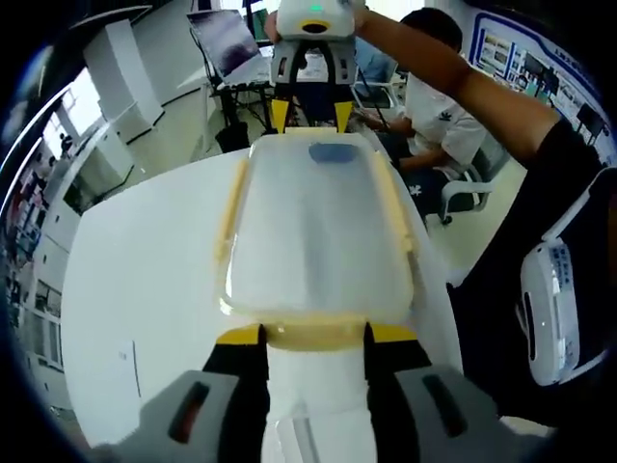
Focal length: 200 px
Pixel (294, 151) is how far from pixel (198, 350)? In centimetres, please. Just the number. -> 31.2
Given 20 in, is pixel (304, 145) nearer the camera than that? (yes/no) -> yes
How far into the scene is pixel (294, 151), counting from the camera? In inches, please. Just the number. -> 8.0
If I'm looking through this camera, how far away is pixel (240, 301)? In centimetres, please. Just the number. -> 12.1
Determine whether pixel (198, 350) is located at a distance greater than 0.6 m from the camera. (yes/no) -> no
